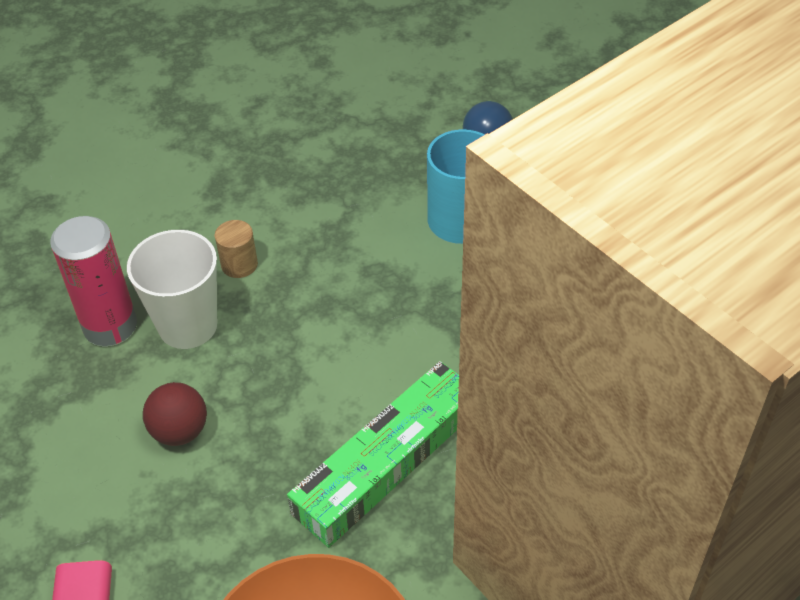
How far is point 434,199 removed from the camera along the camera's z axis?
1177mm

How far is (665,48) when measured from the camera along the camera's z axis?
0.664m

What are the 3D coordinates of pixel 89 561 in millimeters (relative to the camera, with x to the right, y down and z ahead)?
(-256, 216, 959)

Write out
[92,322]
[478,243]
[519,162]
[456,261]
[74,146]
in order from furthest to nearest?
1. [74,146]
2. [456,261]
3. [92,322]
4. [478,243]
5. [519,162]

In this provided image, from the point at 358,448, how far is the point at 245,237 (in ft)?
0.876

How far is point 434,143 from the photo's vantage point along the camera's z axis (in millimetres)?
1170

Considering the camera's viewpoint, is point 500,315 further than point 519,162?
Yes

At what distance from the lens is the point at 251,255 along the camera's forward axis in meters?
1.168

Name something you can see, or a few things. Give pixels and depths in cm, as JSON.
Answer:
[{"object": "ball", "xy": [174, 414], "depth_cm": 101.4}, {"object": "cylinder", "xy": [236, 248], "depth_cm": 114.7}]

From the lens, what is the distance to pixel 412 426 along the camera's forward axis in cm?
102.0

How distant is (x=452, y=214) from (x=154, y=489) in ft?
1.311

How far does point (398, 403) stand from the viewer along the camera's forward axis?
3.398 ft

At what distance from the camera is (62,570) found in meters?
0.954

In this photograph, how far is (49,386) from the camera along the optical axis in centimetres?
110.0

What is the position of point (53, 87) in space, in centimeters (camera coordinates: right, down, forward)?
(-41.2, -25.2, 138.1)

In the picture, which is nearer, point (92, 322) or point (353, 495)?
point (353, 495)

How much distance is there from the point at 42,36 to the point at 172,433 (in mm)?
663

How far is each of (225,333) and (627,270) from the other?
646 mm
